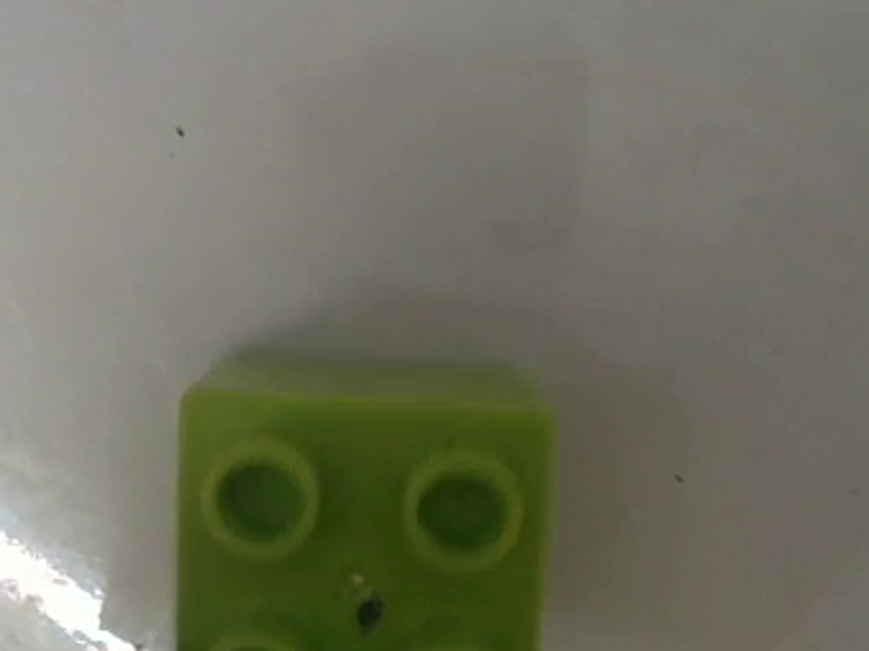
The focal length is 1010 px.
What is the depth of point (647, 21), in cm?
9.3
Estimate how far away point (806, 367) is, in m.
0.10
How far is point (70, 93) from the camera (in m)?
0.10
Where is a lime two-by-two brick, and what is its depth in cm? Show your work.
Position in the image: (365, 554)
Opposite edges: (178, 549), (546, 565)
Size in pixels = sqrt((546 - 178)^2 + (565 - 549)^2) = 368 px
Physical size: about 3.1 cm
Depth = focal length * physical size / size in pixels = 1010 * 3.1 / 368 = 8.5 cm
